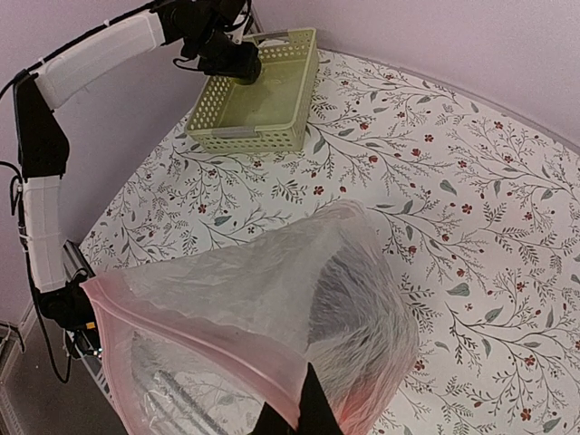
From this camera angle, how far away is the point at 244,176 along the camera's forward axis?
1.779ft

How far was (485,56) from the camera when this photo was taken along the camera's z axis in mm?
426

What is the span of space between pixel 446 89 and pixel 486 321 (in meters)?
0.430

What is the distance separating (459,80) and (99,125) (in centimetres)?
74.9

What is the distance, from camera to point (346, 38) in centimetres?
61.1

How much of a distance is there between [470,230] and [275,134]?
33.9 cm

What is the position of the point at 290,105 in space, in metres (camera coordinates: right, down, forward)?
(-0.002, -0.218, 0.585)

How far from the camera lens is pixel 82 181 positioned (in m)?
0.580

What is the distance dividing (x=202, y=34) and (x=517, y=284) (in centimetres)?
57.9

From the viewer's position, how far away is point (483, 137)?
0.456 m

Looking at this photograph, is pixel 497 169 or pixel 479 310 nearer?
pixel 479 310

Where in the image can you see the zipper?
[190,340]

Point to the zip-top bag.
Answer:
[271,290]

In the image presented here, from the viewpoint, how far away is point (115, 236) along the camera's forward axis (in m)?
0.566

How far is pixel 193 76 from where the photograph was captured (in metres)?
0.694

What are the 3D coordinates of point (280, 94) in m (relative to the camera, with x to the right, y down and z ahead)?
(-0.022, -0.252, 0.608)

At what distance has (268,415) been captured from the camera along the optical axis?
0.063 m

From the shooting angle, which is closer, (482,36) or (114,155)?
(482,36)

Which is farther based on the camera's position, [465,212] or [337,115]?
[337,115]
